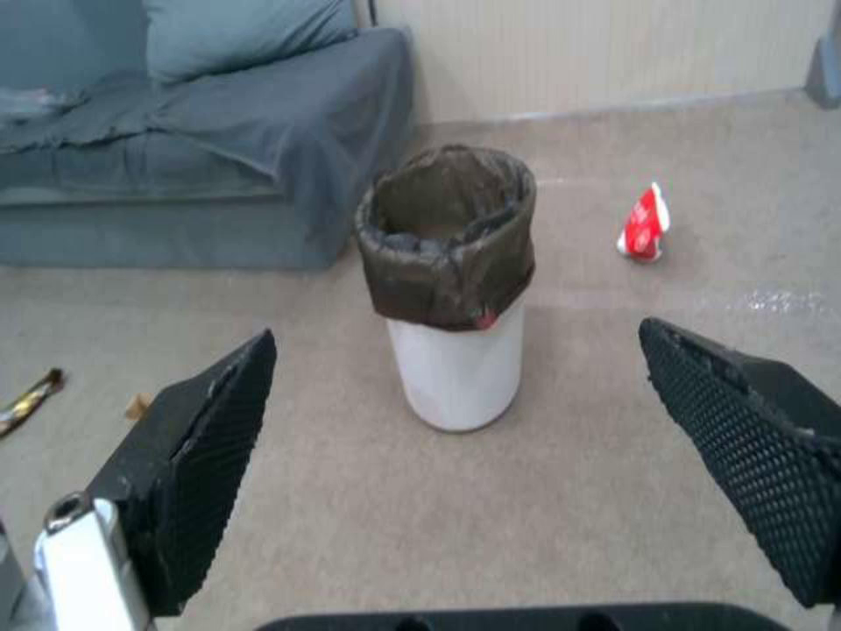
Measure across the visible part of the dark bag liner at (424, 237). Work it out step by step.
Physical size ≈ 23.1 cm
Edges: (357, 237), (531, 239)
Size in pixels = √((531 - 357)² + (239 - 237)²) = 174 px
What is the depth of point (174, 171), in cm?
100.3
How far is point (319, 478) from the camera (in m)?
0.653
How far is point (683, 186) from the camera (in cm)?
103.6
